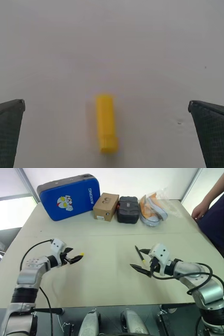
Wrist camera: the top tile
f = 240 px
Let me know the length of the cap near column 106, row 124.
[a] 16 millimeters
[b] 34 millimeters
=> b
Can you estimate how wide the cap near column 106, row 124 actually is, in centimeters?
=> 1.0 centimeters
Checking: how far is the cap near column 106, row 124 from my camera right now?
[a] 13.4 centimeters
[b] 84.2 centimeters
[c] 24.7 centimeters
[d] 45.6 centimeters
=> a
